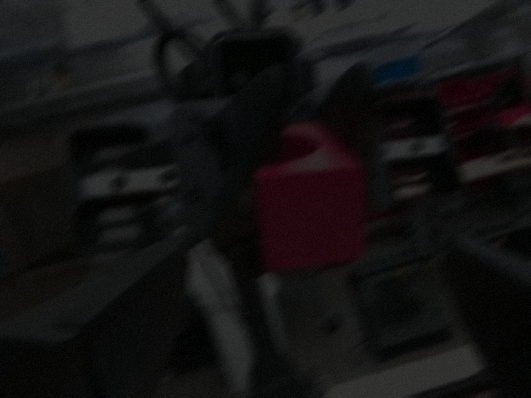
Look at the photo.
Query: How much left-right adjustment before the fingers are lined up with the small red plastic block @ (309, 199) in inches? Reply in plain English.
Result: It's 0.1 in to the left.
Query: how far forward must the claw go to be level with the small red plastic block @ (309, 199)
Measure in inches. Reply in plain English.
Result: The small red plastic block @ (309, 199) is 0.4 in ahead.
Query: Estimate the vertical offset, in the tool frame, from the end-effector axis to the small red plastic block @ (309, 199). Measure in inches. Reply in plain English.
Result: Roughly 0.4 in up.
